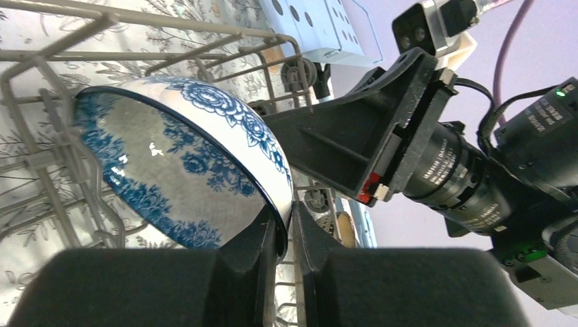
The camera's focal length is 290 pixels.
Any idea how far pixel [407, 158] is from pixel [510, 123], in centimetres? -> 8.4
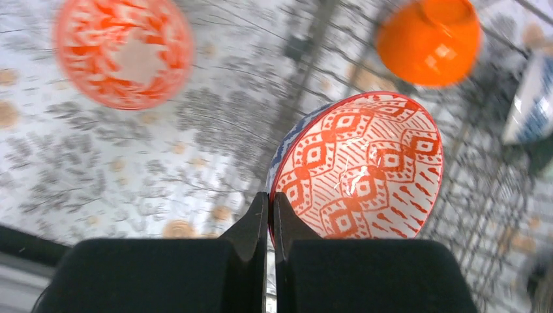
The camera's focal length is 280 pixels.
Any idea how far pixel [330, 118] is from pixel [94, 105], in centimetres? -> 26.5
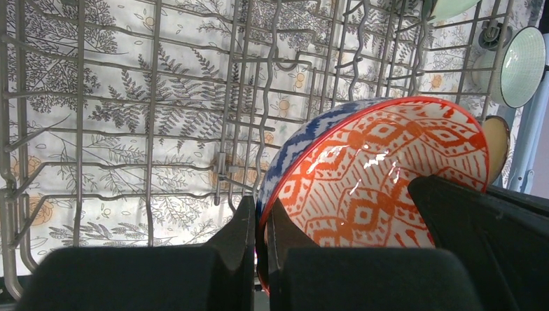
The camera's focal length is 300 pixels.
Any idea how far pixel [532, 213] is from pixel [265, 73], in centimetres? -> 25.5
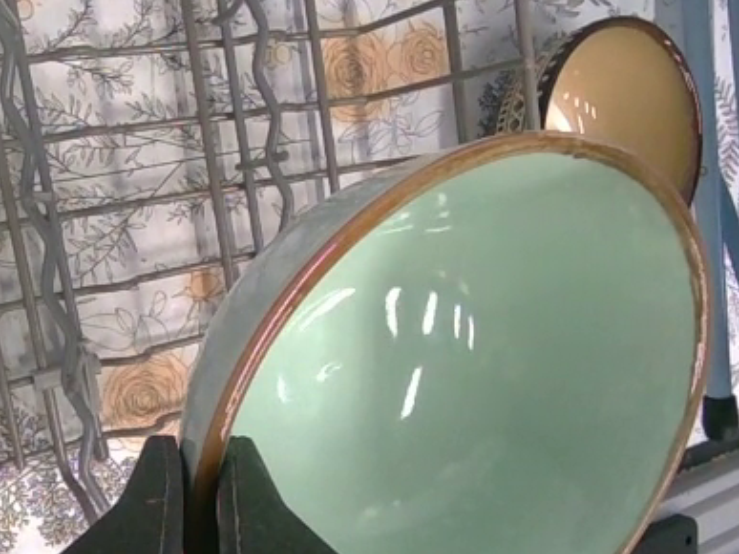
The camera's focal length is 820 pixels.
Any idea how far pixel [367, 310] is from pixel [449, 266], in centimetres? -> 2.0
